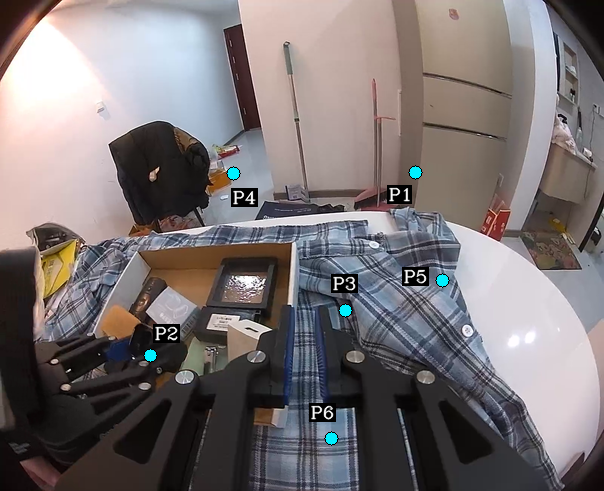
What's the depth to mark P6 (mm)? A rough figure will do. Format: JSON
{"answer_mm": 142}
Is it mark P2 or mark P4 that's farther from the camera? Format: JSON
{"answer": "mark P4"}
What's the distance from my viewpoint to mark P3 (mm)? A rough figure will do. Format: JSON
{"answer_mm": 227}
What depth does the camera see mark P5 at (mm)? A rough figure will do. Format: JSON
{"answer_mm": 216}
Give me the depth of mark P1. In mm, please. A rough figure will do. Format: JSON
{"answer_mm": 1105}
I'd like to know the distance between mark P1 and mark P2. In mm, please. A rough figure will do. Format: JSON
{"answer_mm": 1321}
